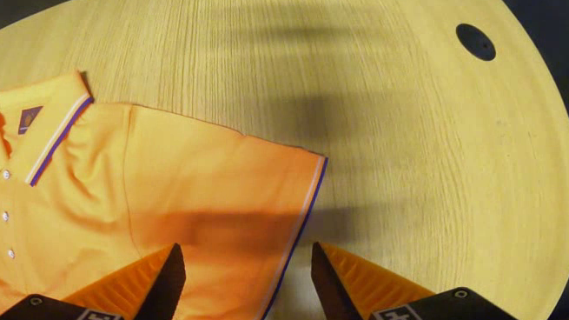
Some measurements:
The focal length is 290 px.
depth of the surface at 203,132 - 7.2 inches
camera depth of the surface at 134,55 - 7.8 inches
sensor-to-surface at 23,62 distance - 7.7 inches
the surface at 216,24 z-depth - 8.2 inches
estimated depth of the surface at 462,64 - 8.1 inches
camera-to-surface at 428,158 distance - 7.2 inches
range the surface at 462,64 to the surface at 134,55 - 11.8 inches
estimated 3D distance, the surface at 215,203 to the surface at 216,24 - 6.6 inches
